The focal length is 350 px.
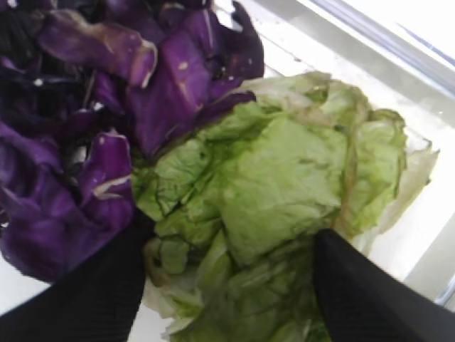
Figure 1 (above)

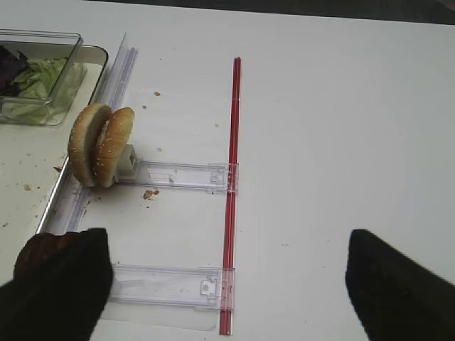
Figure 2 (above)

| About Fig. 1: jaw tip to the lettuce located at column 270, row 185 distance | 0.032 metres |
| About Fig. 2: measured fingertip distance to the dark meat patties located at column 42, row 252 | 0.230 metres |
